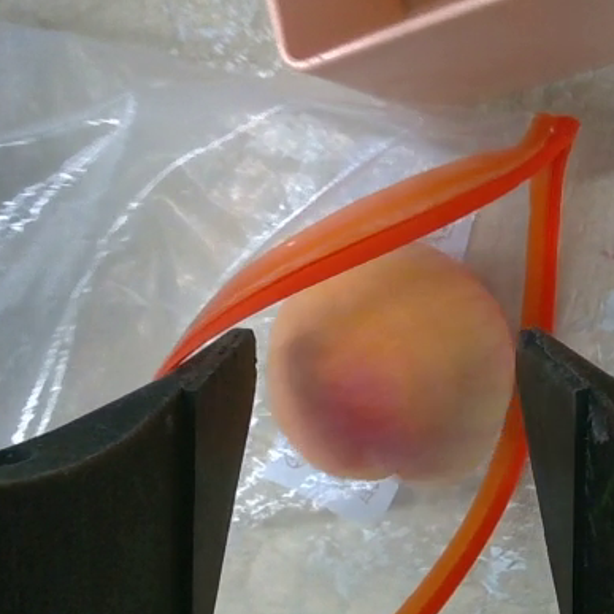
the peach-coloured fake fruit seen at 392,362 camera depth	16.1 centimeters
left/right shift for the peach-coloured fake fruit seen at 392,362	Right by 0.2 centimeters
